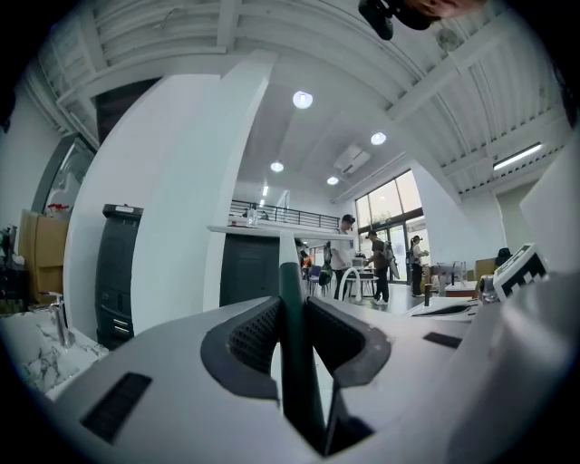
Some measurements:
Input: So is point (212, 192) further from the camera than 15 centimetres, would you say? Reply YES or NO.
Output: YES
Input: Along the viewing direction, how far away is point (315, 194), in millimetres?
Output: ~7008 millimetres
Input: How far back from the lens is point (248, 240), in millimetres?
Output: ~727 millimetres
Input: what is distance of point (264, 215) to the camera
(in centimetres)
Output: ~601.2 centimetres
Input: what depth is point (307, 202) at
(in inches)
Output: ~266.6 inches
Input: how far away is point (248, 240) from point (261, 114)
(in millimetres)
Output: ~4989 millimetres
